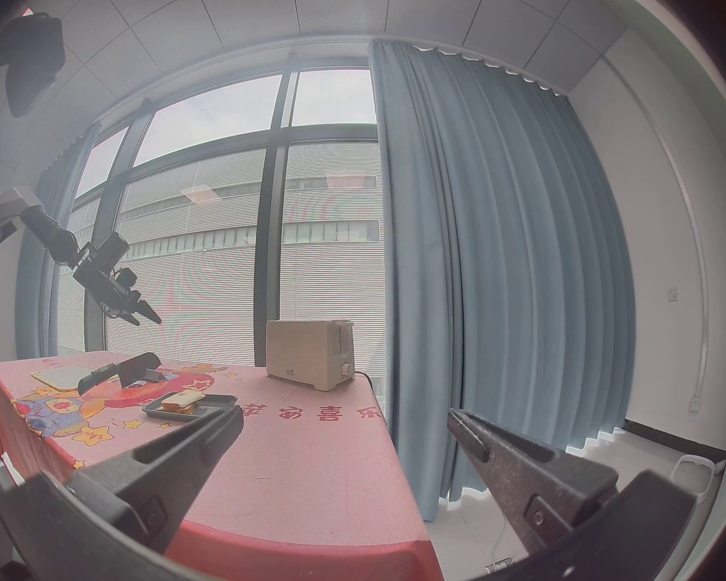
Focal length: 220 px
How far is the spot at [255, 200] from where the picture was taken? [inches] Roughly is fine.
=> Looks like 40 inches.
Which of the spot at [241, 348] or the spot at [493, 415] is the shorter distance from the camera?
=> That's the spot at [493, 415].
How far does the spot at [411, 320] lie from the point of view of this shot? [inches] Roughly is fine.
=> 27 inches or so.
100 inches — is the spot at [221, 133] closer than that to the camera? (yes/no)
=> yes
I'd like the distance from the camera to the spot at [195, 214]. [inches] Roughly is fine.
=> I'd say 40 inches.
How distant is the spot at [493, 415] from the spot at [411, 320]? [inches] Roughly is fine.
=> The distance is about 16 inches.
